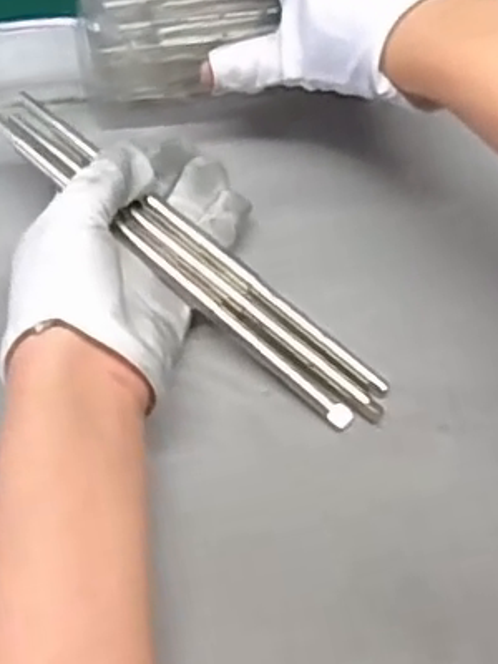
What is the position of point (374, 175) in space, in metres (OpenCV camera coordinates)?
(0.064, -0.079, 0.481)

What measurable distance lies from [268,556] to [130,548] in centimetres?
6.2

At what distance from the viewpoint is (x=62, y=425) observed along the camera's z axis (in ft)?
1.125

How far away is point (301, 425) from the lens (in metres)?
0.398

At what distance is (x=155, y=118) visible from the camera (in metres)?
0.478

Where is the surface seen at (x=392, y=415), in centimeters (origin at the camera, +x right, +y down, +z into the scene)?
(6.1, 3.5, 40.6)

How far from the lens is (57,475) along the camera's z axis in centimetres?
33.8

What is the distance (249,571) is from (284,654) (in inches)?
1.31

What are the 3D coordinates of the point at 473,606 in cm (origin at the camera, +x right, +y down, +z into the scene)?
(8.7, 10.5, 36.9)

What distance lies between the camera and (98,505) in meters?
0.340

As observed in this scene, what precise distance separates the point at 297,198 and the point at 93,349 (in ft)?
0.561

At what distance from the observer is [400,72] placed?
1.258 ft

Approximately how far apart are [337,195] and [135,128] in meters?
0.106

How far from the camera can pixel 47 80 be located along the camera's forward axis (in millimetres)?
493

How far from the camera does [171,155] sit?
433 millimetres

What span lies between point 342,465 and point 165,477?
7.2 centimetres

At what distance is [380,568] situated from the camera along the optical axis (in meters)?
0.376

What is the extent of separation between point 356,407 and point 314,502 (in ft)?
0.146
